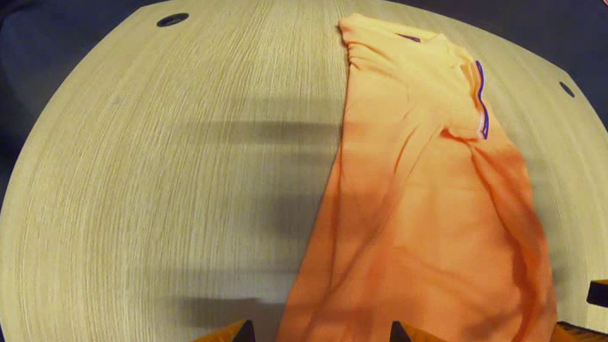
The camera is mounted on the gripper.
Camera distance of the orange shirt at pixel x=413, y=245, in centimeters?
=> 19.4 cm
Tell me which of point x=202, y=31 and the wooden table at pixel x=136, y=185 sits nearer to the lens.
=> the wooden table at pixel x=136, y=185
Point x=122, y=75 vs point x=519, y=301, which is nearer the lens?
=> point x=519, y=301
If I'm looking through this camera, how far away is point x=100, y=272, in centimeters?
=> 17.0 cm
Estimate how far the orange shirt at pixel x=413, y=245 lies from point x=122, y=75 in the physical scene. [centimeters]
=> 41.4 cm
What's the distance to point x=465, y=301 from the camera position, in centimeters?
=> 16.9 cm
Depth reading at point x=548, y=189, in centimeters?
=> 24.0 cm
